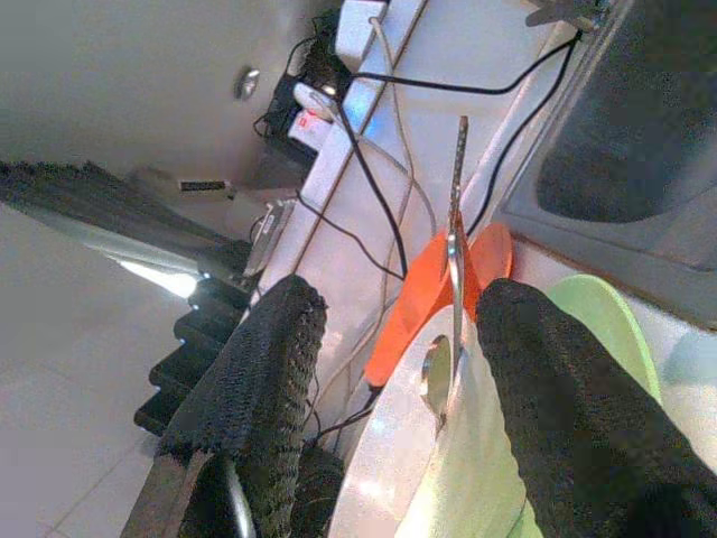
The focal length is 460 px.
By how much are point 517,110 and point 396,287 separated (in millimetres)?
279

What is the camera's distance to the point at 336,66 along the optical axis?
613mm

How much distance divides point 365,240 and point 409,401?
0.346 m

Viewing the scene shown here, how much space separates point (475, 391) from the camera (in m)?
0.211

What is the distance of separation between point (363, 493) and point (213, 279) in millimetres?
500

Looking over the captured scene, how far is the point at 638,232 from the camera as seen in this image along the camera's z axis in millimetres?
247

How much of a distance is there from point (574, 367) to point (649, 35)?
0.553 m

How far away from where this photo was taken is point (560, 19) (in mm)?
490

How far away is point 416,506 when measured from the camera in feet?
0.630

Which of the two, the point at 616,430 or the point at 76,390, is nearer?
the point at 616,430

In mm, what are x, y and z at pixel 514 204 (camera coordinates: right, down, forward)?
(167, -73, 497)

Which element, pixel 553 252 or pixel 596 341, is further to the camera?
pixel 553 252

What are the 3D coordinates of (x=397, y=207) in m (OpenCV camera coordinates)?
(0.046, -0.085, 0.608)

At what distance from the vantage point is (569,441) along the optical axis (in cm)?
6.5

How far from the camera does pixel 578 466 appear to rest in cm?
6.3

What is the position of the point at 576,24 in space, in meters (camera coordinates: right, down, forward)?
(0.242, -0.280, 0.507)

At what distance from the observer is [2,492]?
2.053 feet

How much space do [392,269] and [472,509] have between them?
0.439 m

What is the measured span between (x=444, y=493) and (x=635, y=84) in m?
0.489

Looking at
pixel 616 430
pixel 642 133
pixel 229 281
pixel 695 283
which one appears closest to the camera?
pixel 616 430

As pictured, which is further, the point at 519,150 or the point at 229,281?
the point at 229,281

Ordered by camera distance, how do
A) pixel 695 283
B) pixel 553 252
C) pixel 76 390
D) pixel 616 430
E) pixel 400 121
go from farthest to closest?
pixel 76 390, pixel 400 121, pixel 553 252, pixel 695 283, pixel 616 430

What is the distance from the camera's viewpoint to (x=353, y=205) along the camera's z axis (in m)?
0.623
